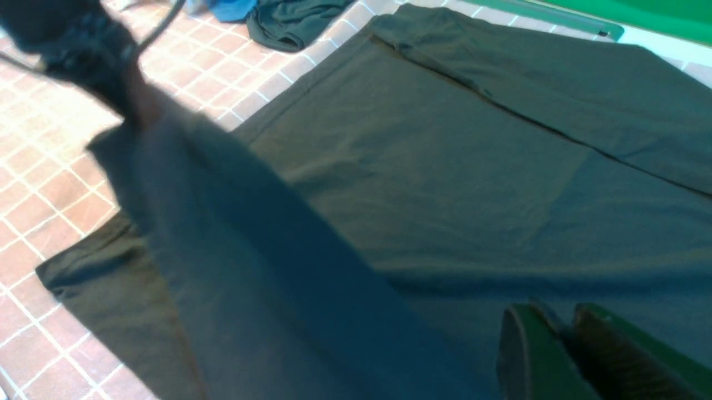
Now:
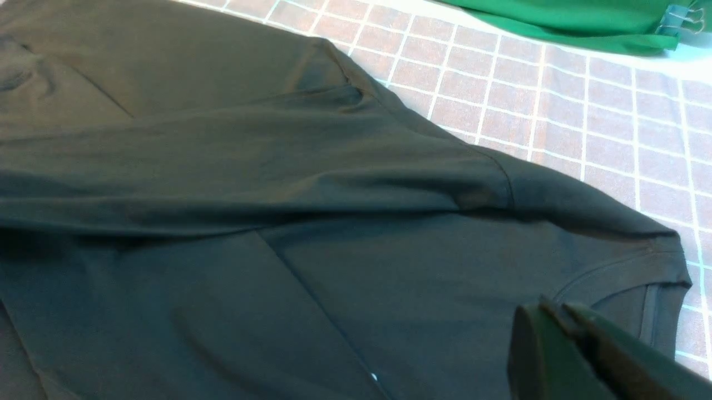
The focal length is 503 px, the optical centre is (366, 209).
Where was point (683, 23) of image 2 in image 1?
out of view
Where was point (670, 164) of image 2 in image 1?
out of view
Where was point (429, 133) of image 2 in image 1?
out of view
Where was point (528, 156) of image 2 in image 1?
out of view
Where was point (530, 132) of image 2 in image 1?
out of view
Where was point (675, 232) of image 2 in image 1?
out of view
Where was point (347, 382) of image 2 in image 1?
out of view
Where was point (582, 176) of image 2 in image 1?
out of view
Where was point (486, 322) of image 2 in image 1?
out of view
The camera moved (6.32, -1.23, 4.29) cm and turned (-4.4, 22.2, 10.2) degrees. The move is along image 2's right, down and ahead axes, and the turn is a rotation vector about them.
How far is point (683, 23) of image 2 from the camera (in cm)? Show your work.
Match in image 1: out of view, so can't triangulate
Depth by eye ≈ 55.6 cm
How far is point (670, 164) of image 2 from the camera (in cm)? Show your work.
Match in image 1: out of view, so can't triangulate
Depth by eye ≈ 47.3 cm
